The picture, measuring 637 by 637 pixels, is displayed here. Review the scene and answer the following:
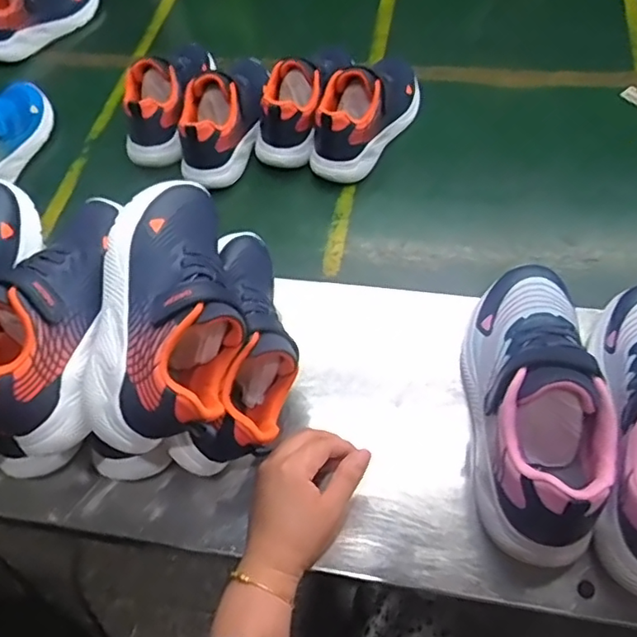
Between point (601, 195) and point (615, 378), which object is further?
point (601, 195)

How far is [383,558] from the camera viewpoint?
1.443 feet

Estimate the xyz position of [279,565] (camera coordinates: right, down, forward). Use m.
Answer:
(-0.027, 0.168, 0.394)

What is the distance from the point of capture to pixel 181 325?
38.1cm

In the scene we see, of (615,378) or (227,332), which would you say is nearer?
(227,332)

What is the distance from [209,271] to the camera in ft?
1.38

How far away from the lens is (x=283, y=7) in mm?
1118

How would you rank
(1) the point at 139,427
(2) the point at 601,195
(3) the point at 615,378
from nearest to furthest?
(1) the point at 139,427
(3) the point at 615,378
(2) the point at 601,195

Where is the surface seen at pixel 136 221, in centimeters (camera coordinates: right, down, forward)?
(-13.4, -7.1, 42.5)

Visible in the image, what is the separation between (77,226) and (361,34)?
846 mm

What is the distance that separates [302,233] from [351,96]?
17.1cm

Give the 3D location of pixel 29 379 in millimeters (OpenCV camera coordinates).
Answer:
(-189, 40, 378)

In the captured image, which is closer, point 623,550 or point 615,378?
point 623,550

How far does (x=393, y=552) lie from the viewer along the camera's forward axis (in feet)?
1.45

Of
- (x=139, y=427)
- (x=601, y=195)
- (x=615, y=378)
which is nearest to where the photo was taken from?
(x=139, y=427)

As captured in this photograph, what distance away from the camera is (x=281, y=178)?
0.70 metres

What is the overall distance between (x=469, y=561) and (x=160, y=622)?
839 mm

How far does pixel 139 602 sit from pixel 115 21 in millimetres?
1151

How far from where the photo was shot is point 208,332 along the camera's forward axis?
40.2cm

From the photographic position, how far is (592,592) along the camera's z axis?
41.9 cm

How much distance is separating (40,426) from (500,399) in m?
0.32

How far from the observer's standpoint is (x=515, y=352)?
0.44m

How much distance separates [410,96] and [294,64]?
0.15m
